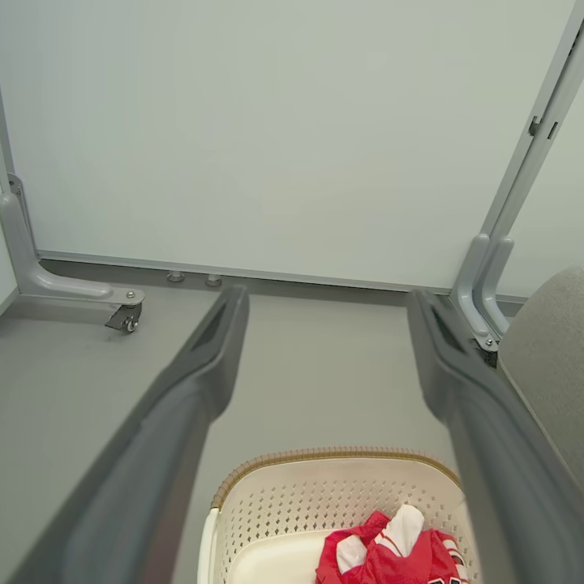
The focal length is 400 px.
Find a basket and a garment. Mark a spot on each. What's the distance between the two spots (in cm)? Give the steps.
Basket: pixel (295, 495), depth ~ 48.0 cm
Garment: pixel (382, 552), depth ~ 46.3 cm
Offset in the image plane ~ 12.0 cm
Depth offset = 48.0 - 46.3 = 1.7 cm
Total distance = sqrt(offset in the image plane**2 + depth offset**2) = sqrt(12.0**2 + 1.7**2) = 12.1 cm
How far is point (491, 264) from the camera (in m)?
0.939
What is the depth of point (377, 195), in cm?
82.9
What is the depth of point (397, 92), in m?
0.721
